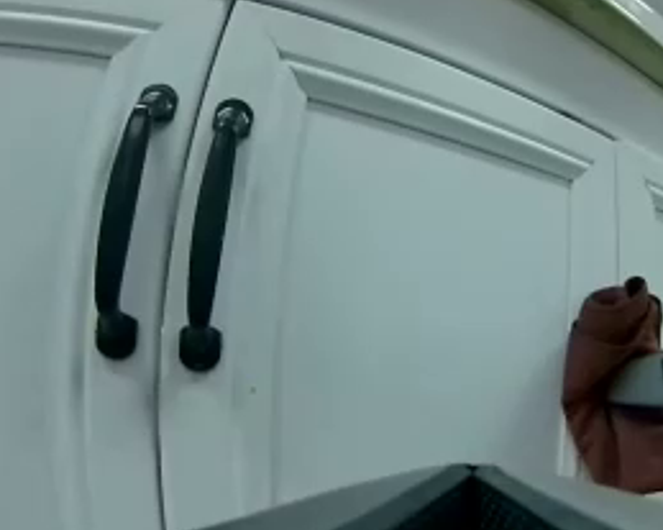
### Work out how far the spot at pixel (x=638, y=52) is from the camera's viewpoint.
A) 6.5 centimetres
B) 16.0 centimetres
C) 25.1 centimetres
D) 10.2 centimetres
C

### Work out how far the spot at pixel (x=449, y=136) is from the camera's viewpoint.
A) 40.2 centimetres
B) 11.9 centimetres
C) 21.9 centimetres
C

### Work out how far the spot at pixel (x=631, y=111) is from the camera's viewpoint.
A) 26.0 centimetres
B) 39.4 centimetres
A

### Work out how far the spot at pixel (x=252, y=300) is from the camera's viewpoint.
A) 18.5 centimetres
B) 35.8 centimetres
A

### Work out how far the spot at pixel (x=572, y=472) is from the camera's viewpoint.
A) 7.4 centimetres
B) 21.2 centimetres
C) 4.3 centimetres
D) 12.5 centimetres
B

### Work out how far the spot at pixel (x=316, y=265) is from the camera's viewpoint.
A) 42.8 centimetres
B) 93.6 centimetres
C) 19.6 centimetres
C

